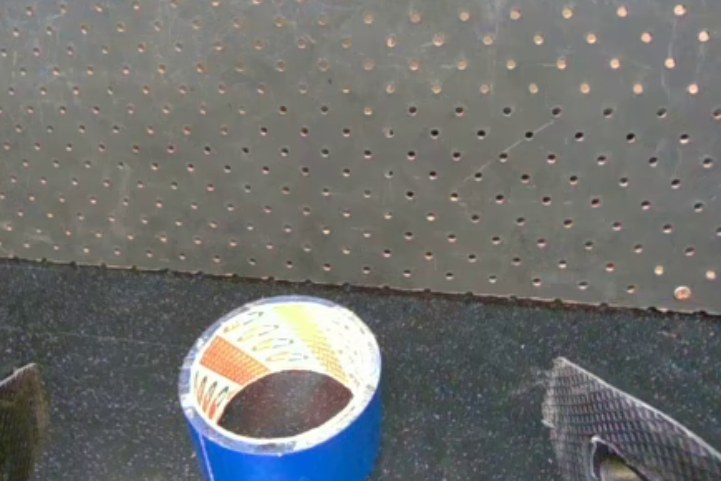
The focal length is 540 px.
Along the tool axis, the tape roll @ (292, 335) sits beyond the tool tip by 14.2 centimetres.
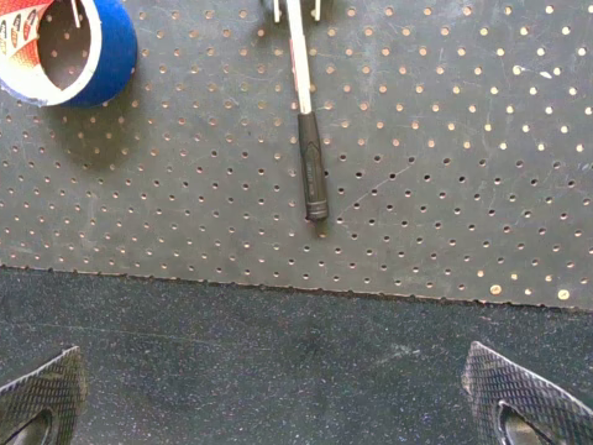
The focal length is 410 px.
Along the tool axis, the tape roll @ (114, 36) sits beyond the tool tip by 23.3 centimetres.
